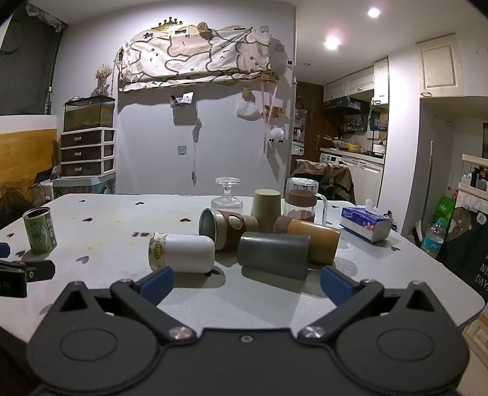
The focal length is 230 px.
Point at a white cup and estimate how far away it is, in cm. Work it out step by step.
Pixel: (183, 253)
Edge pixels: (180, 272), (182, 234)
Size in pixels = √((182 - 180)² + (272 - 234)²) = 38 px
True size ≈ 5.9 cm
Distance from the camera = focal length · true size / size in pixels = 230 · 5.9 / 38 = 35.7 cm
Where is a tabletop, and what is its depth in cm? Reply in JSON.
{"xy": [91, 210], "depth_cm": 58.3}
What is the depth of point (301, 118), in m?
3.23
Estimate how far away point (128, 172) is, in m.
1.31
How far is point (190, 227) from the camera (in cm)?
53.2
